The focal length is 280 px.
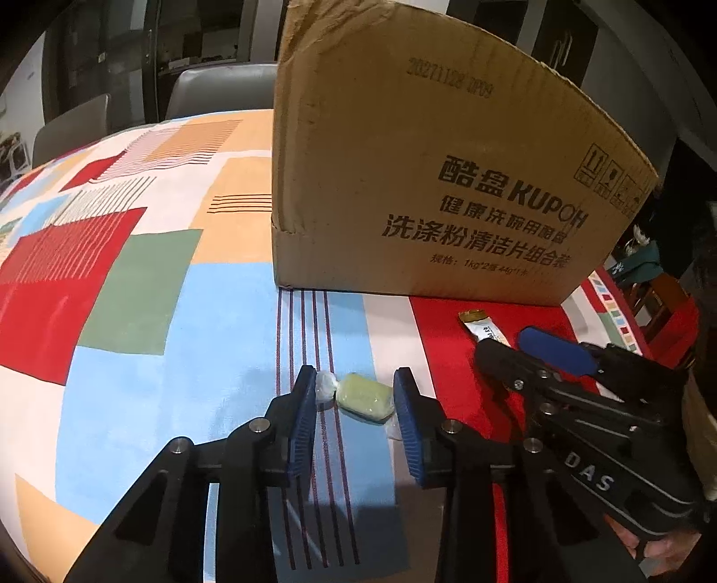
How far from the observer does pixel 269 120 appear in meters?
0.368

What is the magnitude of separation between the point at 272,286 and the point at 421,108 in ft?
0.405

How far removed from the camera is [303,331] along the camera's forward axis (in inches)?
5.68

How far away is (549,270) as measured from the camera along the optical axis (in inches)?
6.01

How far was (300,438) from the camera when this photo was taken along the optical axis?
0.249 feet

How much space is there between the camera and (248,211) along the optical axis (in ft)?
0.662

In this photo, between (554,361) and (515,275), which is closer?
(554,361)

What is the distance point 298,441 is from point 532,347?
0.151 meters

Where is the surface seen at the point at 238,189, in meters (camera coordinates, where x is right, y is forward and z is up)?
(-0.106, 0.219, 0.104)

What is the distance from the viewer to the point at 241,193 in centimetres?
21.5

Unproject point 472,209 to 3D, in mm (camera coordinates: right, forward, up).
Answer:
(54, 114, 44)

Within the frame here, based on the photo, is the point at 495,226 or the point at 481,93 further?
the point at 495,226

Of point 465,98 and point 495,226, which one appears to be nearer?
point 465,98

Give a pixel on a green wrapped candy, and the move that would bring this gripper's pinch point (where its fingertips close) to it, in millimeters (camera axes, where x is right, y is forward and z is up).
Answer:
(362, 397), offset (4, -12, -6)

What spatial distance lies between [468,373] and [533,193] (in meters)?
0.103

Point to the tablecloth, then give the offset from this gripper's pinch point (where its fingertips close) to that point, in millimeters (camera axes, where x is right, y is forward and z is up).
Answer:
(135, 286), offset (-144, 8, 47)

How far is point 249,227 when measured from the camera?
0.189 meters

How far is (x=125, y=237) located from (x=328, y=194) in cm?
18.6

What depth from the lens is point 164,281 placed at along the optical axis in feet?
0.478
